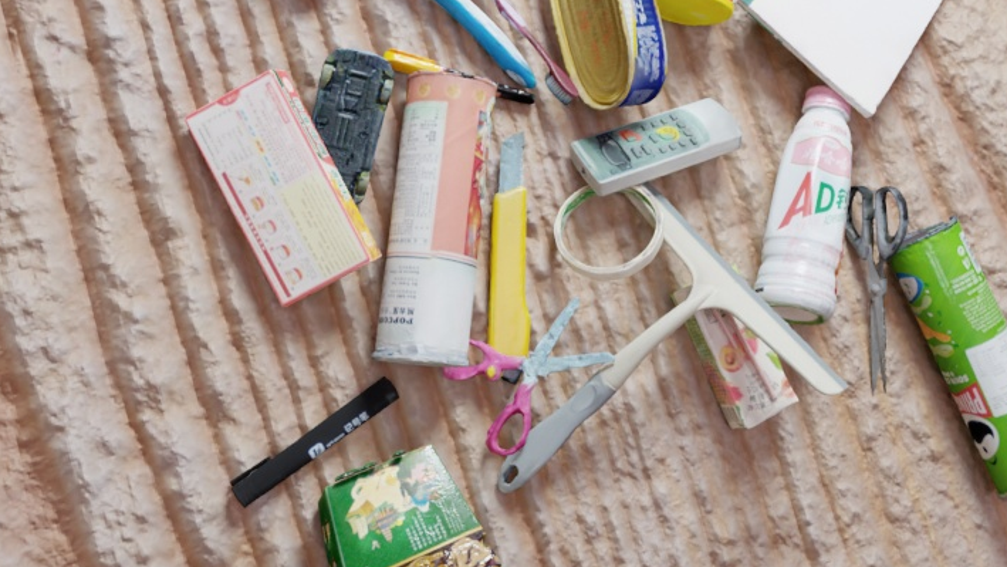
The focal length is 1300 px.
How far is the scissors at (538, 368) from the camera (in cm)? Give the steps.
Edge pixels: (486, 435), (613, 355)
Real span across the line of sight ≈ 11.2 cm
Span in pixels = √((613 - 486)² + (435 - 355)²) = 150 px
Distance from the camera = focal length · real span / span in pixels = 1300 · 11.2 / 150 = 97.1 cm
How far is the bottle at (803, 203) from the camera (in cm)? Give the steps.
Edge pixels: (821, 84), (791, 322)
Real span across the line of sight ≈ 19.8 cm
Span in pixels = √((821 - 791)² + (322 - 84)²) = 240 px
Distance from the camera = focal length · real span / span in pixels = 1300 · 19.8 / 240 = 107.2 cm
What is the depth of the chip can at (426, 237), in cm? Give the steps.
Edge pixels: (451, 73), (421, 364)
Real span across the line of sight ≈ 21.8 cm
Span in pixels = √((451 - 421)² + (364 - 73)²) = 293 px
Distance from the camera = focal length · real span / span in pixels = 1300 · 21.8 / 293 = 96.7 cm
